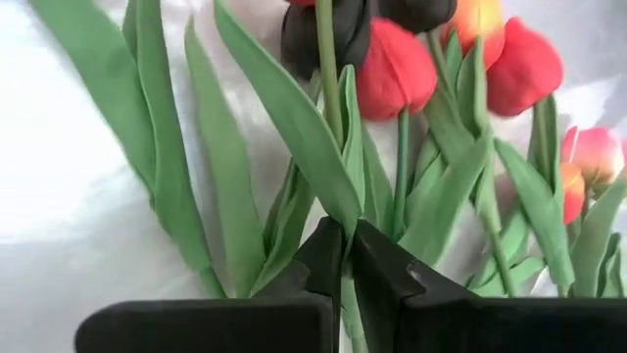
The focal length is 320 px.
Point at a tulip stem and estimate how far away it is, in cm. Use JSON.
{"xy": [331, 93], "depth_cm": 10.9}
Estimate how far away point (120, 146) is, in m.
0.104
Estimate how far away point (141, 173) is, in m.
0.103
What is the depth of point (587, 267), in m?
0.192
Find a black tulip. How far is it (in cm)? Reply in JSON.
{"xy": [345, 33], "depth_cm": 11.4}
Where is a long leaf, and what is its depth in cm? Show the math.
Location: (301, 126)
Edges: (273, 123), (310, 100)
Span in the image = √((310 - 273)² + (123 - 100)²) = 44 px
Physical span ≈ 1.4 cm
Depth = focal length · physical span / span in the image = 320 · 1.4 / 44 = 10.2 cm
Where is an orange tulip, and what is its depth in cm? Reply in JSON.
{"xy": [475, 21], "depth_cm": 15.6}
